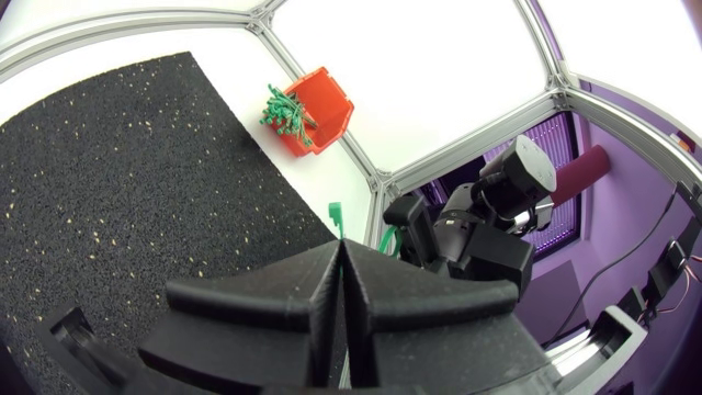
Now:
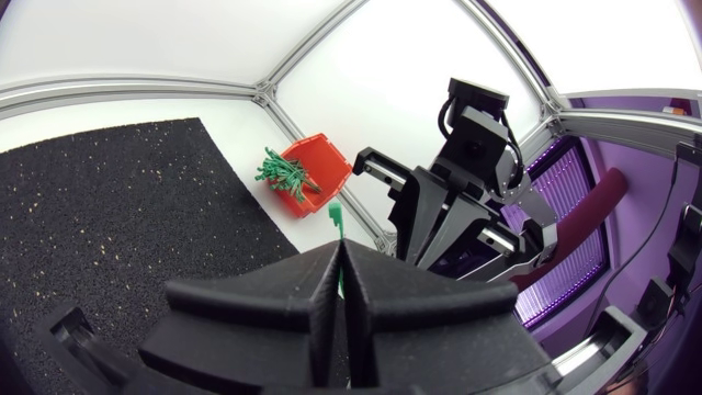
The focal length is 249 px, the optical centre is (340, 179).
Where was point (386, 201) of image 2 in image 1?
[381, 139]
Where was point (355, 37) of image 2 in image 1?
out of view
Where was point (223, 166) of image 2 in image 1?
[219, 105]
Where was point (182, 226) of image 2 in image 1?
[181, 185]
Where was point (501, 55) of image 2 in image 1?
[519, 17]
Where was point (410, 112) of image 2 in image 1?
[418, 54]
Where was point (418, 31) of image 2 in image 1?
out of view
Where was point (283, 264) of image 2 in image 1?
on the gripper
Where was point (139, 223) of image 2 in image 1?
[133, 191]
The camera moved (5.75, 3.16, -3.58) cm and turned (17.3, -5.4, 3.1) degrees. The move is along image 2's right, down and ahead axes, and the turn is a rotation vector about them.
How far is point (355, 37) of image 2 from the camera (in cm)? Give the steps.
In image 1: out of view, so can't triangulate
Depth ~ 71.3 cm
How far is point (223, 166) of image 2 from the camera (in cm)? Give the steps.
In image 1: (219, 105)
Lens distortion: too large to triangulate
Depth ~ 46.1 cm
